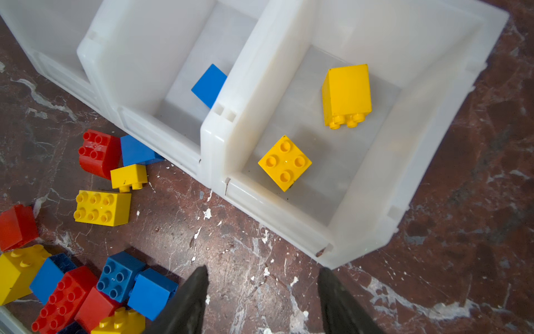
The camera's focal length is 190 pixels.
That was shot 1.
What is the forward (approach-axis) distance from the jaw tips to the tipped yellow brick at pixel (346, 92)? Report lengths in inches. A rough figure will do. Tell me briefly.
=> That'd be 4 in.
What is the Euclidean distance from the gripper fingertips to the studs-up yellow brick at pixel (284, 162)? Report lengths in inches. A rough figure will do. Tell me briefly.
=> Around 3 in to the studs-up yellow brick at pixel (284, 162).
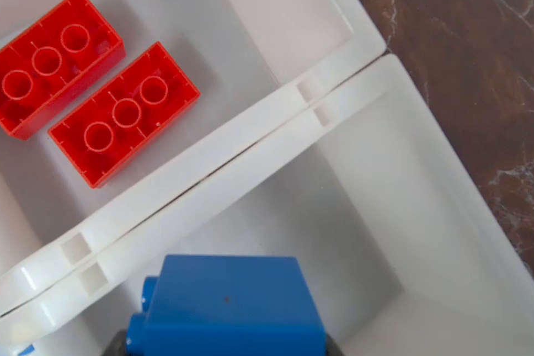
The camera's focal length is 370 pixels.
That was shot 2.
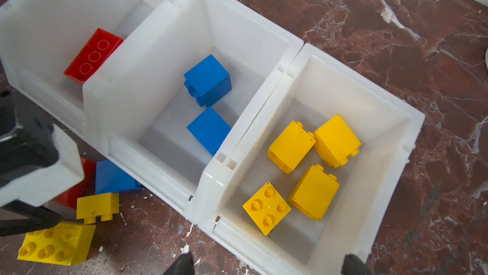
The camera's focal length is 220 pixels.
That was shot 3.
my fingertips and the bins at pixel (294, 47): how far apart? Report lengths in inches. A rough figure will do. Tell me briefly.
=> About 7 in.
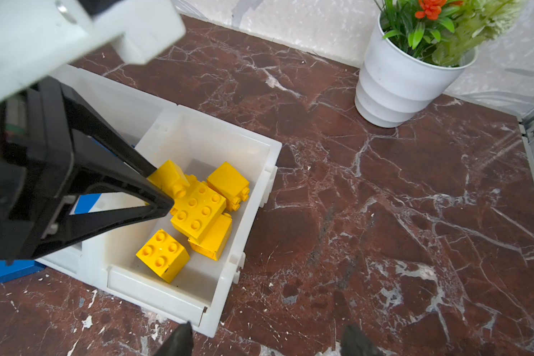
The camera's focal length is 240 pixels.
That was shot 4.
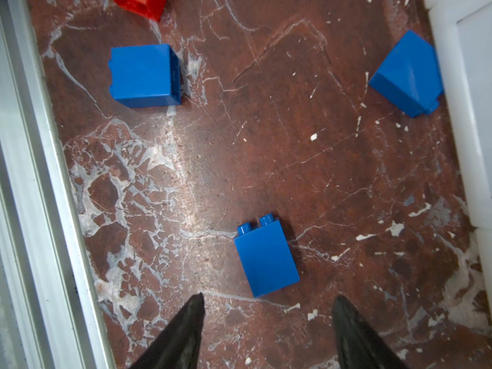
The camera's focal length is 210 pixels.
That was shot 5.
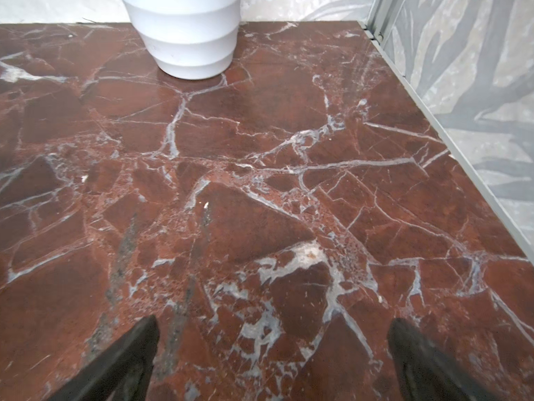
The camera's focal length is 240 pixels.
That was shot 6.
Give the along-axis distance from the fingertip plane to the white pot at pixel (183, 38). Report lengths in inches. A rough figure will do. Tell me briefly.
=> Approx. 8 in.
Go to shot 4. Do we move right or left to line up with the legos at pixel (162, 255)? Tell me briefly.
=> Should be left.
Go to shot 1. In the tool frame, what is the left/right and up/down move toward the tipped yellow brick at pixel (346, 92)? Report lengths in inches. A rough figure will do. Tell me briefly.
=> That's 3 in to the right and 3 in up.
